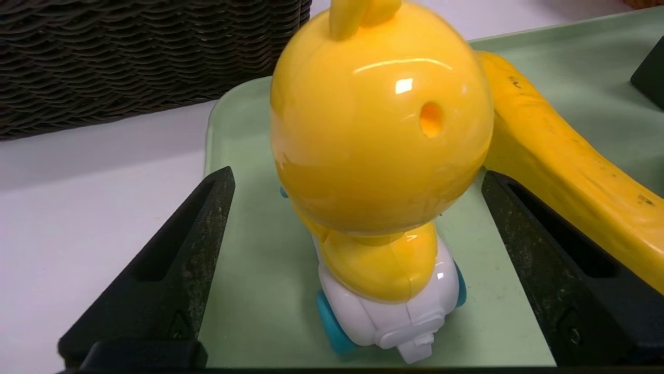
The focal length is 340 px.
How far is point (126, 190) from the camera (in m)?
0.200
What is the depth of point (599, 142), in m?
0.184
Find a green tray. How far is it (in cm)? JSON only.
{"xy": [579, 58], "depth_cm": 22.6}
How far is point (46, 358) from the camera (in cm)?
14.8
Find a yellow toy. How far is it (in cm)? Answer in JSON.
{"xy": [381, 104], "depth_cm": 6.1}
